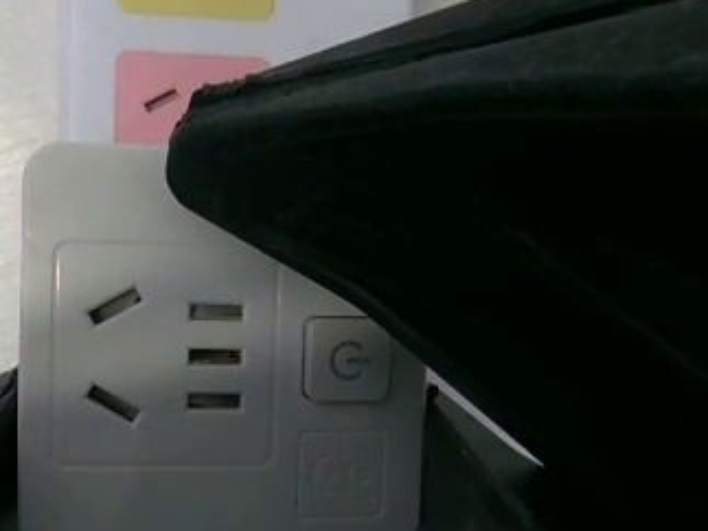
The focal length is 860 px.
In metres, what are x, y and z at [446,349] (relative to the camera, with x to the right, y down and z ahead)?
(0.011, 0.010, 0.104)

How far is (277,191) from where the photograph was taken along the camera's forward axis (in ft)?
0.331

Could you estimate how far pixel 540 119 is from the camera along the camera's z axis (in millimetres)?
79

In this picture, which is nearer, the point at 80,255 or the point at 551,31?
the point at 551,31

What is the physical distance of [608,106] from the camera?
0.075 m

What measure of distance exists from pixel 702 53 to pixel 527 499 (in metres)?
0.049

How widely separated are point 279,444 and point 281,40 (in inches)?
3.94

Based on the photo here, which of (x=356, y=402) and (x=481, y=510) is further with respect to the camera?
(x=356, y=402)

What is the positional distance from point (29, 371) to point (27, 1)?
12.3cm

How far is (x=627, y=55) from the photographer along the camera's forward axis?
75mm

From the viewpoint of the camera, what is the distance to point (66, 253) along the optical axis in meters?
0.113

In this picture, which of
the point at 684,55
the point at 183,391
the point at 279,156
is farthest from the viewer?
the point at 183,391

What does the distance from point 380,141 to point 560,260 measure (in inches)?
0.86

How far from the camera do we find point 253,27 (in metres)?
0.186

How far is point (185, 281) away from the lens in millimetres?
117

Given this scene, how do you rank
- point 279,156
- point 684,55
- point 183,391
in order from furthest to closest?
1. point 183,391
2. point 279,156
3. point 684,55

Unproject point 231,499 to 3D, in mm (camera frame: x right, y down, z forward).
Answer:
(-17, 33, 119)

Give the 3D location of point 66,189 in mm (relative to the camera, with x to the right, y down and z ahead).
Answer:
(-39, -10, 113)

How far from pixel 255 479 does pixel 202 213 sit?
0.126 feet

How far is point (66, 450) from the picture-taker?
0.369ft

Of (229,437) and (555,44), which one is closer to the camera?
(555,44)

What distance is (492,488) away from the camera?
0.320 ft
